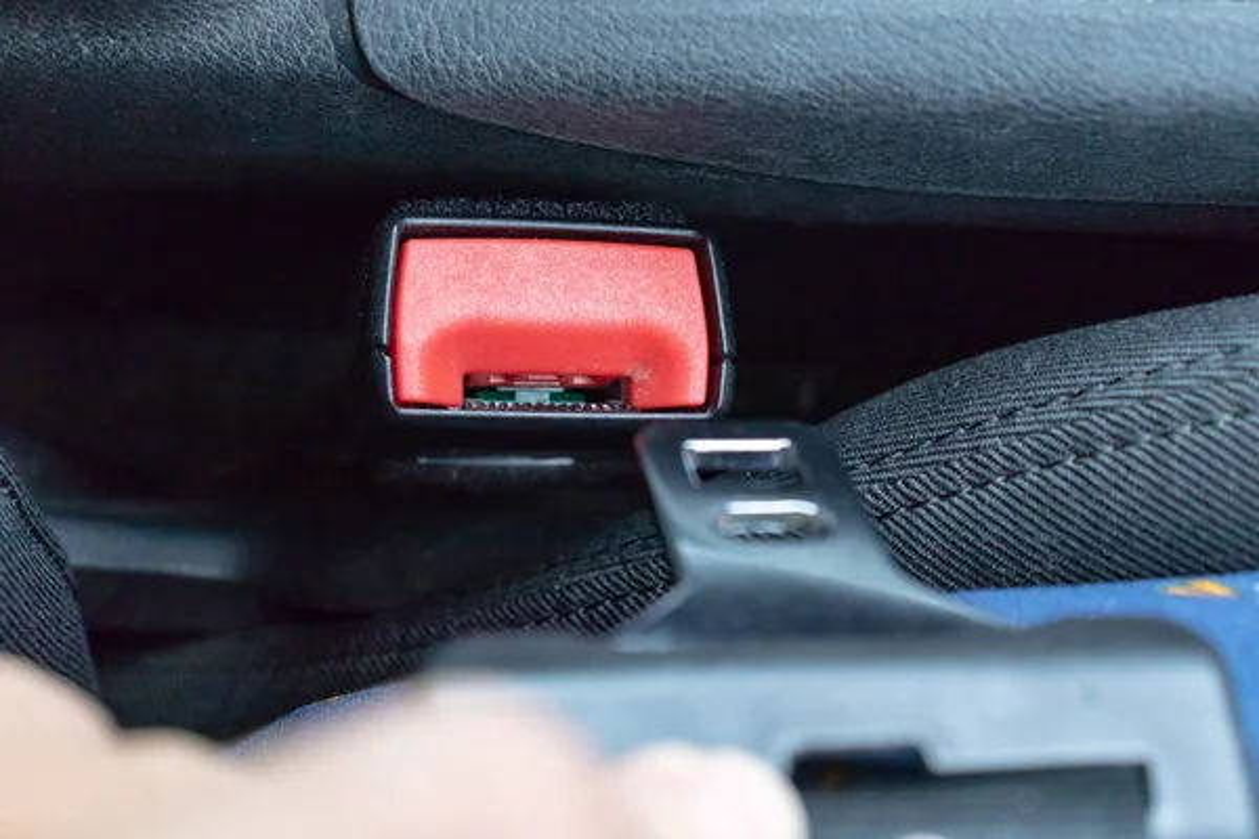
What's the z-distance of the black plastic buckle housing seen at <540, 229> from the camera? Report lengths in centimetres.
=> I'd say 26.7 cm.
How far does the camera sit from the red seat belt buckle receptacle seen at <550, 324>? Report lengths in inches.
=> Maybe 10.4 in.
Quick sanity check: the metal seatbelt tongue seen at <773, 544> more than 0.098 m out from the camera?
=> Yes.
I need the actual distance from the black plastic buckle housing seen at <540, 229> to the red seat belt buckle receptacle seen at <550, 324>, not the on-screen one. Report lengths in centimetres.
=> Estimated: 1.2 cm.
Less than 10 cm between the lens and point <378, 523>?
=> No.
